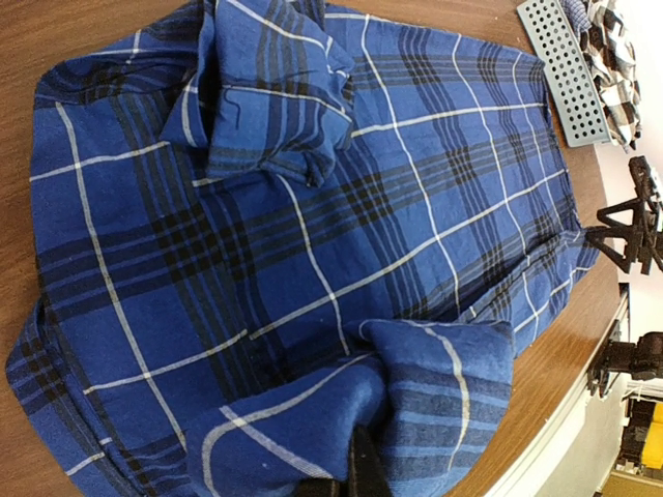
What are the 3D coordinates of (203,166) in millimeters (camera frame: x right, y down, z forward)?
(-84, -56, 198)

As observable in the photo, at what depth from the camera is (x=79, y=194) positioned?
0.151 m

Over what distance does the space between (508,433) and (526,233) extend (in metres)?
0.251

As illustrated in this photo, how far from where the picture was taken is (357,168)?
259 mm

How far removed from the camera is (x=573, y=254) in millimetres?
410

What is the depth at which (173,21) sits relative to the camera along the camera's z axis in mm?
187

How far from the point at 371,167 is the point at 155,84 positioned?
0.551ft

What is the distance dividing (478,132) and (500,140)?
0.043 meters

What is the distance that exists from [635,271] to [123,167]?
95.6 cm

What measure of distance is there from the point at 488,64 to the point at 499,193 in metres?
0.170

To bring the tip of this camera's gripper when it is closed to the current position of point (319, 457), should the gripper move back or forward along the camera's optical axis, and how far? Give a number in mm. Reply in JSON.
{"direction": "back", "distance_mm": 20}

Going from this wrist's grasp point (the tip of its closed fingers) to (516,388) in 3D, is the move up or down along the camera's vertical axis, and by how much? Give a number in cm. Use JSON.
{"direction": "down", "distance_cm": 11.0}

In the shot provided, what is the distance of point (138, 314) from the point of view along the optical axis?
0.539 feet

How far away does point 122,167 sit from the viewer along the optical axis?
168 mm

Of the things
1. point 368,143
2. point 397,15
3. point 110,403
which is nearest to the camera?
point 110,403

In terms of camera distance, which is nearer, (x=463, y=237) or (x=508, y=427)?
(x=463, y=237)

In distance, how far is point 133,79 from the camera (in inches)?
6.59

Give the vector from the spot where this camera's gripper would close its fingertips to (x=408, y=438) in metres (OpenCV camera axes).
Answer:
(0.021, 0.005, 0.007)

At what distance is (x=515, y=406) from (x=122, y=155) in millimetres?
473

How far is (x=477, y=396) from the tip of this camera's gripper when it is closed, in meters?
0.055

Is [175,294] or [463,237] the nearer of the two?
[175,294]

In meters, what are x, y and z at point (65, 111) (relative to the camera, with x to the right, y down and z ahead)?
(-0.157, -0.083, 0.144)

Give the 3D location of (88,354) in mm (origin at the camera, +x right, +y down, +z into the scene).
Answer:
(-135, 52, 149)

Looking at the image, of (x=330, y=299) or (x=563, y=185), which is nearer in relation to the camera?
(x=330, y=299)

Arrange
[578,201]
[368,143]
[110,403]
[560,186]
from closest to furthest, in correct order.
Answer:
[110,403], [368,143], [560,186], [578,201]

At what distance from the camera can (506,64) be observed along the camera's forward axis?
38.3 centimetres

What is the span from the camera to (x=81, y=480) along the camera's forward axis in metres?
0.138
